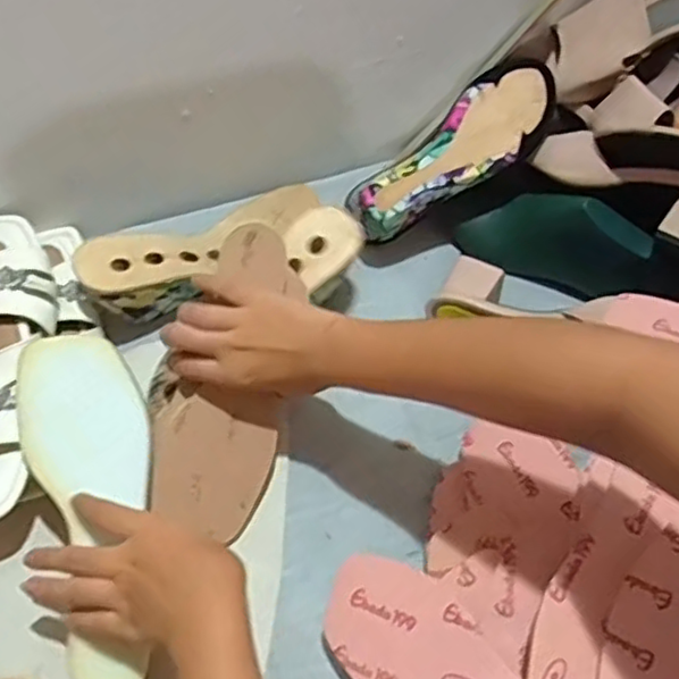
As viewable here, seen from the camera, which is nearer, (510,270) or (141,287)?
(141,287)

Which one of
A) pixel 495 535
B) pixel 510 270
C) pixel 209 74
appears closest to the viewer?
pixel 495 535

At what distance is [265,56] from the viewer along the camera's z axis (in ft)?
2.012

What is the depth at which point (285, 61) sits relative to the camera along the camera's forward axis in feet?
2.053

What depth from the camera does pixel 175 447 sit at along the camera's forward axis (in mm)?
552

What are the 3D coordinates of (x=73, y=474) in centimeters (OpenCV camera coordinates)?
(-18.5, 9.2, 53.4)

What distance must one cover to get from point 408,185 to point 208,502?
0.308 meters

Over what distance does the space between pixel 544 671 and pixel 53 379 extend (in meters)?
0.379

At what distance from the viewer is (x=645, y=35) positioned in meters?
0.609

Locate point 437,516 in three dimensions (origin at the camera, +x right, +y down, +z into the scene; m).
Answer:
(0.076, 0.134, 0.576)

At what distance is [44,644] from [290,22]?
507 mm

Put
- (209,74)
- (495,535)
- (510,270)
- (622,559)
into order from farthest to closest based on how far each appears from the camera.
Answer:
(510,270), (209,74), (495,535), (622,559)

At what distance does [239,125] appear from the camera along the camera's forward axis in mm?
668

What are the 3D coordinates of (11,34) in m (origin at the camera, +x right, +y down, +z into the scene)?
(-0.232, -0.217, 0.516)

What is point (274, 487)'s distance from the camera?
0.596 meters

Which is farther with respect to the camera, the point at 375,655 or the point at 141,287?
the point at 141,287

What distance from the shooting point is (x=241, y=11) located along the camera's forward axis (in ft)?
1.859

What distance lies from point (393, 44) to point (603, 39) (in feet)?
0.619

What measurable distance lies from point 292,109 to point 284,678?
1.543ft

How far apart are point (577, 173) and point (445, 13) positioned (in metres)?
0.188

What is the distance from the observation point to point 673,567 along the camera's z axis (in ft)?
1.511

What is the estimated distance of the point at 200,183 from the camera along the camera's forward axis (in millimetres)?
716

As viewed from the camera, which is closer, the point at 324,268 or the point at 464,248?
the point at 324,268
